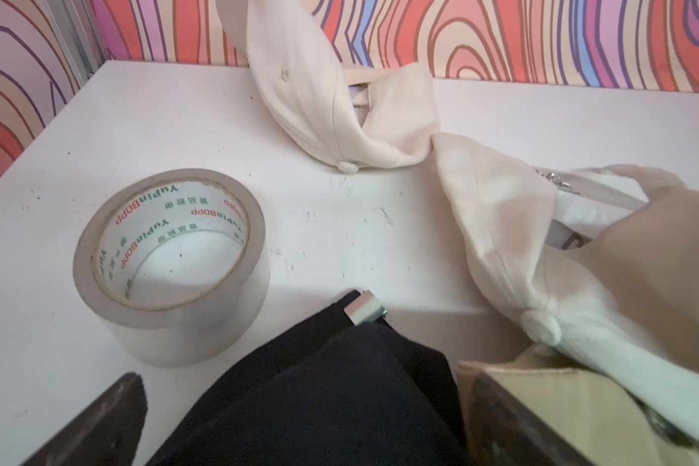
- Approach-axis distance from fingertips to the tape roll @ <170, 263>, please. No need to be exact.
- approximately 11 cm
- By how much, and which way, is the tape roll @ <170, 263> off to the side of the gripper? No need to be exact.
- 8 cm to the left
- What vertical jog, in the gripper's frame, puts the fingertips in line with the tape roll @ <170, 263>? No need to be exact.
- 4 cm down
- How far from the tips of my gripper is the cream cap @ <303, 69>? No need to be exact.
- approximately 17 cm
